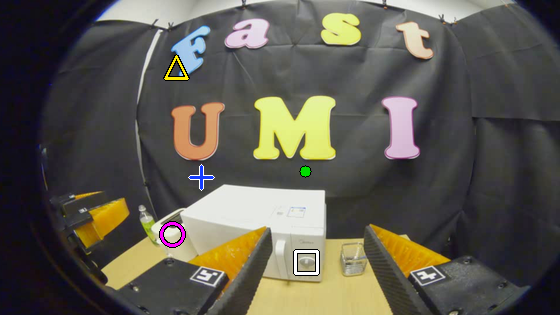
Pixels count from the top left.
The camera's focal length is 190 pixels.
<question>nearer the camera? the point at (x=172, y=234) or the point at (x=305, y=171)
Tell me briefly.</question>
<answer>The point at (x=172, y=234) is in front.</answer>
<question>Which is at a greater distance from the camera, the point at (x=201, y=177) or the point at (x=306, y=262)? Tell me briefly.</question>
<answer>I'd go with the point at (x=201, y=177).</answer>
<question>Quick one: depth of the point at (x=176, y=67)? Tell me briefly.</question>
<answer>The camera is 756 millimetres from the point at (x=176, y=67).</answer>
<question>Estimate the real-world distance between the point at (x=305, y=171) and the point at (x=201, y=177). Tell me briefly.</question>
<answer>I get 487 millimetres.</answer>
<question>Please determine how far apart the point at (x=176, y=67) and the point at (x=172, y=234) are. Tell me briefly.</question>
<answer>Estimated: 879 millimetres.</answer>
